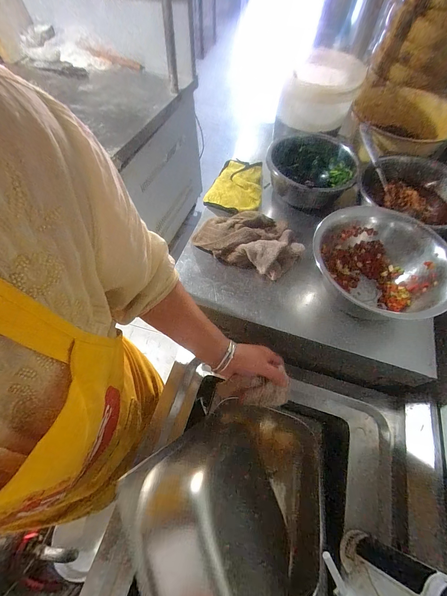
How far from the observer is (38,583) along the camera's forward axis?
31.62 inches

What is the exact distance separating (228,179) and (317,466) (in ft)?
2.241

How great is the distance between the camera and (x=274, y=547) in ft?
1.661

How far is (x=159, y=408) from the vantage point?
578 mm

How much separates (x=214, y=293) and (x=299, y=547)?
0.503m

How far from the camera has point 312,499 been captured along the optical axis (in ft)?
1.799

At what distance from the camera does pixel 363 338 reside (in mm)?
465

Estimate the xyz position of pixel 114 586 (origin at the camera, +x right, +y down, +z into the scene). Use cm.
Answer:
(-16.9, 44.5, 41.4)

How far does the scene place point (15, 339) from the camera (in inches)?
7.68

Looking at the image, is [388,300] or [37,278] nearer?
[37,278]

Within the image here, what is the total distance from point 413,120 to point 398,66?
0.135m

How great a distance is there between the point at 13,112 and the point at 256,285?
1.363ft

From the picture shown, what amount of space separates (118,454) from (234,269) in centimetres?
40.7

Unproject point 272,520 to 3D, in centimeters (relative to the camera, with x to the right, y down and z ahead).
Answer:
(9.9, 44.4, 53.7)

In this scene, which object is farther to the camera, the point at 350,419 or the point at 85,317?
the point at 350,419

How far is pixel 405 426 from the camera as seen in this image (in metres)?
0.499

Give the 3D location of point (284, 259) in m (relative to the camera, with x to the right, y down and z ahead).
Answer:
(0.119, -0.076, 0.524)

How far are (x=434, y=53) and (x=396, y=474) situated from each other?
91.6 cm

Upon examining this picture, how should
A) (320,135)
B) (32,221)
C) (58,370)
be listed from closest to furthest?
(32,221), (58,370), (320,135)

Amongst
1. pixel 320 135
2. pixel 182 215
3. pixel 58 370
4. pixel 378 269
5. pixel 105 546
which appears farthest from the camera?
pixel 182 215

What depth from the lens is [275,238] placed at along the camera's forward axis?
542mm

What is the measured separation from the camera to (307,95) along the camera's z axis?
1.928 ft
